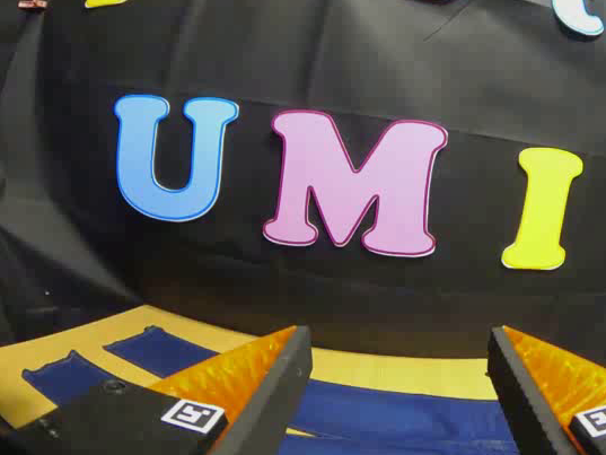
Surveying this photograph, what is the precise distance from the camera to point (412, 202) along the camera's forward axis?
693 mm

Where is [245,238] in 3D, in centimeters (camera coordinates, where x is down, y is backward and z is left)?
(3.0, -78.4, 12.6)

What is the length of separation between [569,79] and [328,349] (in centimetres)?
91.9

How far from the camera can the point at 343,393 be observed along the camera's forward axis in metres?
0.645

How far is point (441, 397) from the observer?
616mm

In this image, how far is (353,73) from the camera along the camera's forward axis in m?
0.679

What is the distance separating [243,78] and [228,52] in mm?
88

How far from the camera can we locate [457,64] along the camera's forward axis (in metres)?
0.638

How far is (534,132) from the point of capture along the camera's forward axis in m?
0.631

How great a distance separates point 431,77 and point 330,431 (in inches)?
31.08

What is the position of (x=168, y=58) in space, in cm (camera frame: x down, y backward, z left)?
(-44.1, -76.3, 36.0)

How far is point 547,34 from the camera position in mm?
582

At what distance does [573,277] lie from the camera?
2.176ft

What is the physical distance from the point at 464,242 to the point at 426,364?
1.143 feet

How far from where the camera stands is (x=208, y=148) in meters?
0.761

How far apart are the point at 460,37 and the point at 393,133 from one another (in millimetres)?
301

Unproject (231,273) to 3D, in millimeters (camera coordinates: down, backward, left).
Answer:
(120, -807, 163)

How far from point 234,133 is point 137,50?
411 mm
